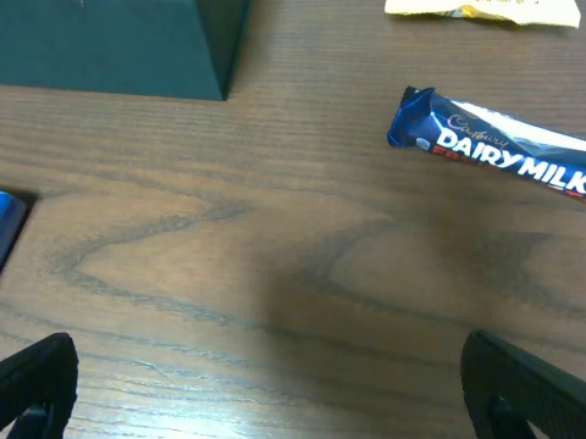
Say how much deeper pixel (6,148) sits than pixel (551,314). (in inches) 1.7 in
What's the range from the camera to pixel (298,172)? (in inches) 9.2 in
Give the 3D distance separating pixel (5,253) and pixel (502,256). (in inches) 10.8 in
